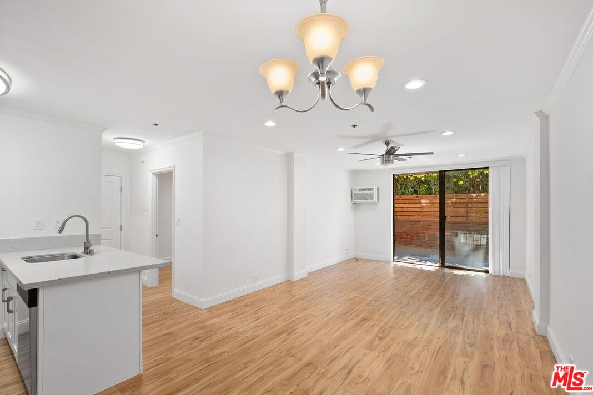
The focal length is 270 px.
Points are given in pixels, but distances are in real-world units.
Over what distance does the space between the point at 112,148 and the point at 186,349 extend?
378 centimetres

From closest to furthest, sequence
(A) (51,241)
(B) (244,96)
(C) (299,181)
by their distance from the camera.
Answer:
(B) (244,96)
(A) (51,241)
(C) (299,181)

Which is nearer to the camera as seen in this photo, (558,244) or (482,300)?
(558,244)

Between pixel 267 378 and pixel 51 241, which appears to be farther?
pixel 51 241

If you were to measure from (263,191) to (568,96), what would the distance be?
3.78 meters

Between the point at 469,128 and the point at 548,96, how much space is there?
104 cm

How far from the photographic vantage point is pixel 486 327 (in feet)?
10.5

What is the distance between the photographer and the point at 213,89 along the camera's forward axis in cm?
234

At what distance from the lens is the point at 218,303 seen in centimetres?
386

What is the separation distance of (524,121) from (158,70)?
3928mm

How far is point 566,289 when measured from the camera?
2.18 metres

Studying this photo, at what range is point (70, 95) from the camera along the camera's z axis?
2531 millimetres

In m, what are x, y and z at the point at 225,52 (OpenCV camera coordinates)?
(-0.47, -0.96, 1.78)

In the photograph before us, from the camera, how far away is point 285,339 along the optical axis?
9.46 ft

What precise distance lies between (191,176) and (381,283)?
3.79 metres

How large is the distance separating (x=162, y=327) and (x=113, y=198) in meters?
3.00

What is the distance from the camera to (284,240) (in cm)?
510

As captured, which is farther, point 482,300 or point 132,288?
point 482,300

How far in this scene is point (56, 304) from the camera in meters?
1.91

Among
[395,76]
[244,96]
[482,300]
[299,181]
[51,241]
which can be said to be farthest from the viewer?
[299,181]

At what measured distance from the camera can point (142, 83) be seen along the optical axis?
2248 millimetres

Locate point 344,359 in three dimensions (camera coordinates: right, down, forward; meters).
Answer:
(0.45, 1.51, 2.52)

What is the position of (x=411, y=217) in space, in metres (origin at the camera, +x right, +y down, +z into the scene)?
(2.93, 0.50, 6.89)
